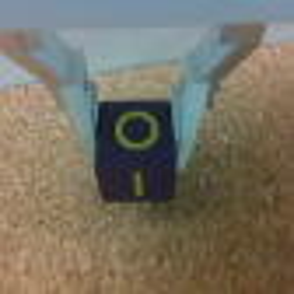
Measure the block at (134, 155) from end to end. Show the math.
Actual size ≈ 5.2 cm
Edge pixels: (134, 103), (134, 201)
Apparent size = 201 - 103 = 98 px
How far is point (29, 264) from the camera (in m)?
0.20
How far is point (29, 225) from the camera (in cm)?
21.5
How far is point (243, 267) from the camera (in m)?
0.18
